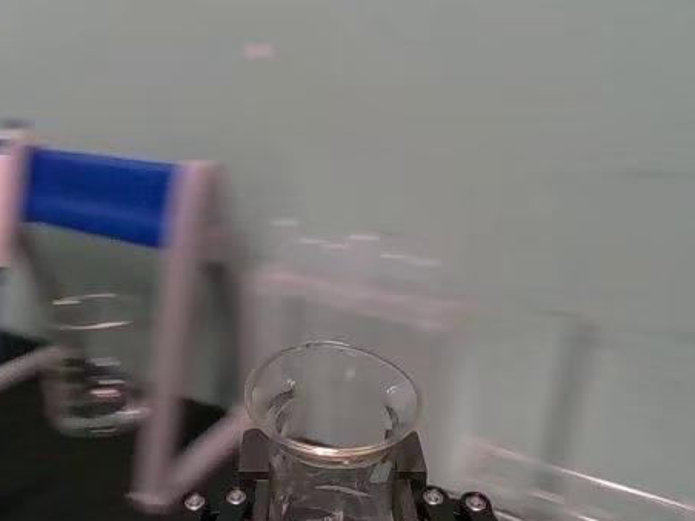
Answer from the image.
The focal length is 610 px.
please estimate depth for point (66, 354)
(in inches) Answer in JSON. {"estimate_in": 20.8}
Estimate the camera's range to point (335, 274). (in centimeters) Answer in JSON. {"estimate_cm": 47.0}
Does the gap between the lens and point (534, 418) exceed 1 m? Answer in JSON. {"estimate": false}
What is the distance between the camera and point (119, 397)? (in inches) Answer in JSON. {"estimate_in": 22.2}
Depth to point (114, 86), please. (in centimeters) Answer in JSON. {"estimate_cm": 58.7}
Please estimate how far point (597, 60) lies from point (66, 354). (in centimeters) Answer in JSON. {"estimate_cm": 48.2}
